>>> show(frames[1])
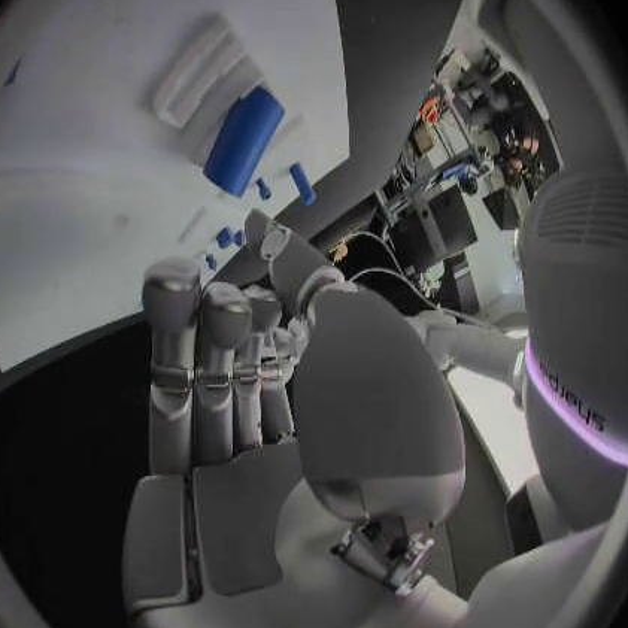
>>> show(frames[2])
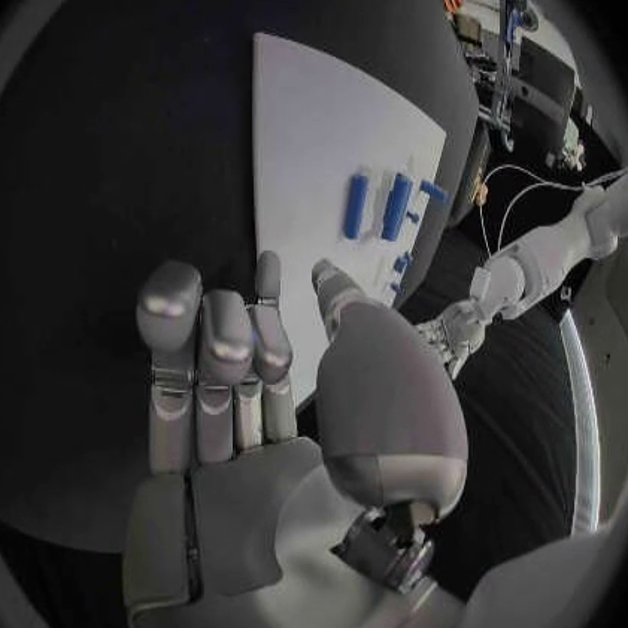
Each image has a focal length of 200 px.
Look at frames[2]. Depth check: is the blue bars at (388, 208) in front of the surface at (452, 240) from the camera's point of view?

yes

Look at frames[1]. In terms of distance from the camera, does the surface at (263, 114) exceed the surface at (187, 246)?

no

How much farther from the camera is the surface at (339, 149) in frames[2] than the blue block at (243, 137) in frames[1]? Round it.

4 cm

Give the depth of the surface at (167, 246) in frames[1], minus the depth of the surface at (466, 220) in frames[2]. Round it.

-201 cm

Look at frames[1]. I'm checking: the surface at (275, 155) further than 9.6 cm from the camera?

yes

